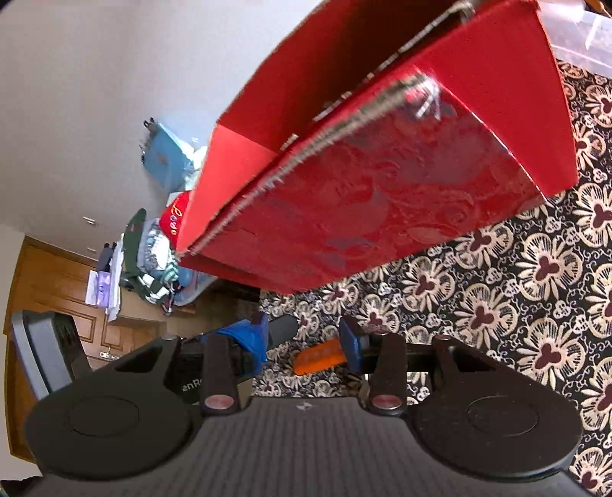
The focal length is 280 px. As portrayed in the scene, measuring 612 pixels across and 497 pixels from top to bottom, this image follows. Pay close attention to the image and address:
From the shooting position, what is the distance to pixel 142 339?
6.630 ft

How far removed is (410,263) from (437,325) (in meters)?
0.05

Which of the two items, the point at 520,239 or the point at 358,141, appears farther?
the point at 520,239

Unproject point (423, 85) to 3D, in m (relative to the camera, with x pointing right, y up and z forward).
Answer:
(0.037, 0.051, 0.073)

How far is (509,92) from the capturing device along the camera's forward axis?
0.07m

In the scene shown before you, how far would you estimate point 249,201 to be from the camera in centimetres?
14.0

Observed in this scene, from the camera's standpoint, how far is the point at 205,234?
0.18 meters

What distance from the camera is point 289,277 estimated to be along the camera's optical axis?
0.809 feet

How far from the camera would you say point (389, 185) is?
127 mm

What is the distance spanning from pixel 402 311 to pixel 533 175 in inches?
5.02

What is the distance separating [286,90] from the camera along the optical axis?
27.1 cm

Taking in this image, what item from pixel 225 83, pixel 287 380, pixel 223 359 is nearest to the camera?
pixel 223 359

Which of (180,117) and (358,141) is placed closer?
(358,141)

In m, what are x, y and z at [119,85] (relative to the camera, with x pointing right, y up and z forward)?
(-0.538, 0.475, 0.593)

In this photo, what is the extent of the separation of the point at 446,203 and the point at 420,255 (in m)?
0.07

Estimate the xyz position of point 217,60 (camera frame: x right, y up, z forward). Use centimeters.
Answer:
(-21.9, 46.8, 57.0)

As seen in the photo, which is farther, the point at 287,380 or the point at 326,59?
the point at 287,380

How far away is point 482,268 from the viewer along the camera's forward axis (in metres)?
0.15

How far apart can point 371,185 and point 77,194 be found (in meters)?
1.54

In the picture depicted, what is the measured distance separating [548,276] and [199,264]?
0.26m

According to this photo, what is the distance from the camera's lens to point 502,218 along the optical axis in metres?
0.14

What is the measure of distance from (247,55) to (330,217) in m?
0.63

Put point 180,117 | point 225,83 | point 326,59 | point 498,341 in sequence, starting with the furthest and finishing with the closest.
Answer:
point 180,117 → point 225,83 → point 326,59 → point 498,341
